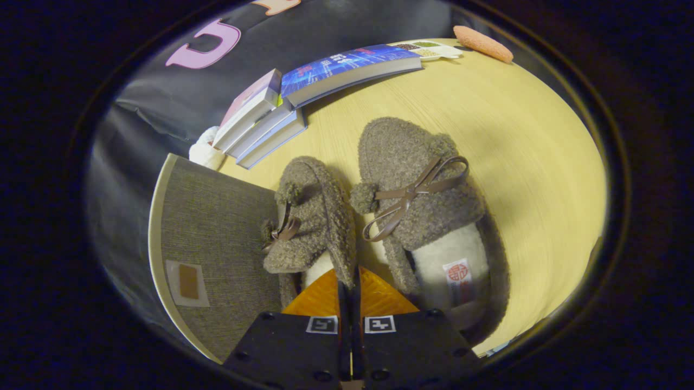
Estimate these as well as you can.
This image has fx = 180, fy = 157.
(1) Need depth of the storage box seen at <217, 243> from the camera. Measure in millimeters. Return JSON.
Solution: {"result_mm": 123}
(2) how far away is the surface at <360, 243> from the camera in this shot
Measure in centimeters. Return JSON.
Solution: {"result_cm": 18.7}
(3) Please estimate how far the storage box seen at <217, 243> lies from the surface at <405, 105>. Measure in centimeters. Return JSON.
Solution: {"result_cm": 30.4}
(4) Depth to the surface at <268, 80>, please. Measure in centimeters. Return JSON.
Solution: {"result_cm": 27.2}
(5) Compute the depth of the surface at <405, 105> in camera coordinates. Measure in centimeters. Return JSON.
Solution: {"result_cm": 22.0}
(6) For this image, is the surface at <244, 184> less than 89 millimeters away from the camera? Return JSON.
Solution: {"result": false}
